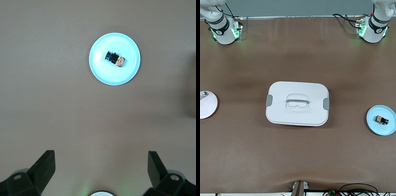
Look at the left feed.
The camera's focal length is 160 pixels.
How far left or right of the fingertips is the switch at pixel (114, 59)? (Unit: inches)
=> right by 0.8 in
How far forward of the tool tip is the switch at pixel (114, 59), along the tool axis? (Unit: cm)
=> about 40.7 cm
